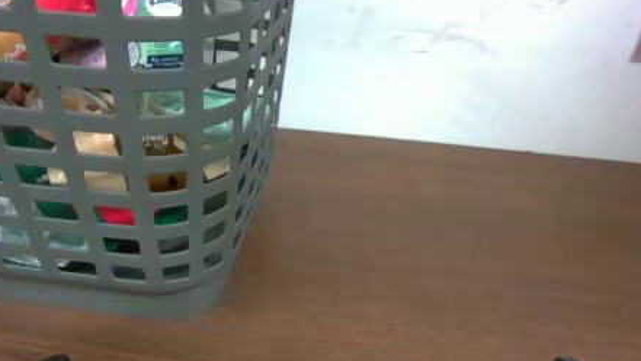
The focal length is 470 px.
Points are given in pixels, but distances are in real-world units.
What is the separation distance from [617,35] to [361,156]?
321mm

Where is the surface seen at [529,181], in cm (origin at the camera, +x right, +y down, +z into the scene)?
(24.3, 0.1, 55.1)

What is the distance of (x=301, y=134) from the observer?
0.62 m

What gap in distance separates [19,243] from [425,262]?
301 millimetres

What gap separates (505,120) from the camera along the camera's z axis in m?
0.61

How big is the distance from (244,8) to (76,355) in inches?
9.25

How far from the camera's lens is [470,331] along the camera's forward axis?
1.102 ft

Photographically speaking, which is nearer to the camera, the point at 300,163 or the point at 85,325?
the point at 85,325

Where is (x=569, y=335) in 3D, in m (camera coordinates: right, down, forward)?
(0.182, 0.114, 0.341)

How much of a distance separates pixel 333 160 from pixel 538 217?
229mm

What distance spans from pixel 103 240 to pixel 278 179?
251 mm

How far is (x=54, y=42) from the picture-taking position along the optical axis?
0.703 feet

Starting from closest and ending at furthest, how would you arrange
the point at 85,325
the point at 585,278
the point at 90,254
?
the point at 90,254, the point at 85,325, the point at 585,278

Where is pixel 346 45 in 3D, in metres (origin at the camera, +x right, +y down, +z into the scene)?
(0.031, -0.162, 0.580)

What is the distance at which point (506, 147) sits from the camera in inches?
24.75

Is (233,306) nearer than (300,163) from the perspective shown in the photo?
Yes

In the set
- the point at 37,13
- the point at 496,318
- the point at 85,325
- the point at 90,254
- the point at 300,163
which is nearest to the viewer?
the point at 37,13

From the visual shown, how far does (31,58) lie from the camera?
0.21 m

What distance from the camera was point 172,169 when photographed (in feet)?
0.82

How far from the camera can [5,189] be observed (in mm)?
254

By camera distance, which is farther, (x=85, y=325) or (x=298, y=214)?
(x=298, y=214)

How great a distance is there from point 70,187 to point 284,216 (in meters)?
0.23

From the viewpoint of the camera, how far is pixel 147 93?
242 mm
